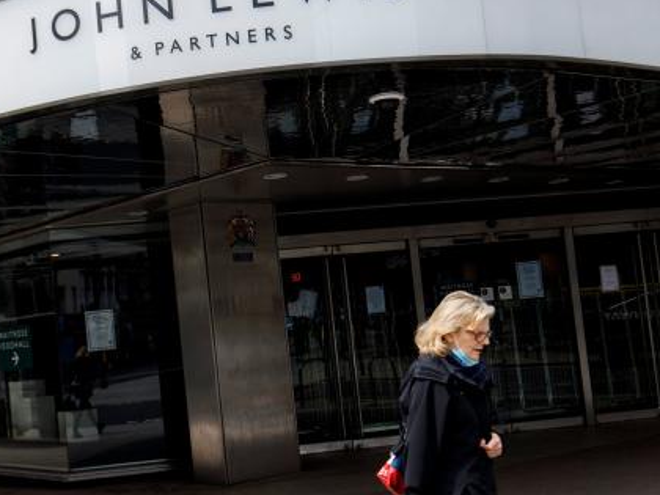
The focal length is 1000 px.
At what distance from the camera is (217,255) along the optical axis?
1095 cm

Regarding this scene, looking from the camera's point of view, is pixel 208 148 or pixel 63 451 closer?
pixel 208 148

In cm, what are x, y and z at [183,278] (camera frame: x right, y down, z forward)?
(-165, 35, 1113)

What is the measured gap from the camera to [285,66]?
665 cm

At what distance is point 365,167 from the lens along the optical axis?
35.3 feet

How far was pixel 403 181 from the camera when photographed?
12.2 m

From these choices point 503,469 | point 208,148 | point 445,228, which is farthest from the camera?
point 445,228

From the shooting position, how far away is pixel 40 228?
473 inches

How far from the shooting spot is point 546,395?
1462 cm

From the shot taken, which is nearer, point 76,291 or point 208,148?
point 208,148

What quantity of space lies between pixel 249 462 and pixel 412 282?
4.15 m

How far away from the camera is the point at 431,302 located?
554 inches

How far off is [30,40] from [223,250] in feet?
14.7

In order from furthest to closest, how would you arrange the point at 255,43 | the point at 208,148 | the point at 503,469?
the point at 503,469 → the point at 208,148 → the point at 255,43

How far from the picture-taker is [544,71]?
7591 millimetres

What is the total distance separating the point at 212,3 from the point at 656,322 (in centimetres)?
1063

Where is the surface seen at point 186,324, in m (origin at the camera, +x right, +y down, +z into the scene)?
(-1.61, 0.86, 11.06)

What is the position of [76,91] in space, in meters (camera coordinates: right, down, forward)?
(-1.73, -1.07, 6.71)

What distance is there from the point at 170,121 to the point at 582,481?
5.19m

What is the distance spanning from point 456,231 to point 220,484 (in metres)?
5.32

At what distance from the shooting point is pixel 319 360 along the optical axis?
44.0ft

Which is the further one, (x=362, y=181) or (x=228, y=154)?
(x=362, y=181)

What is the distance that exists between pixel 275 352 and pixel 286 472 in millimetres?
1363
